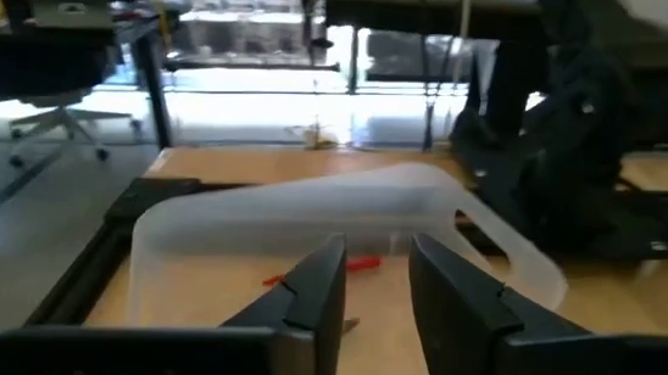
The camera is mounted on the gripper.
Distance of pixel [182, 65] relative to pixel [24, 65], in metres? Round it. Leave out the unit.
1.1
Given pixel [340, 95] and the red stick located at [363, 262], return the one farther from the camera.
pixel [340, 95]
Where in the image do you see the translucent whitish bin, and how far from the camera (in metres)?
[317, 220], 0.3 meters
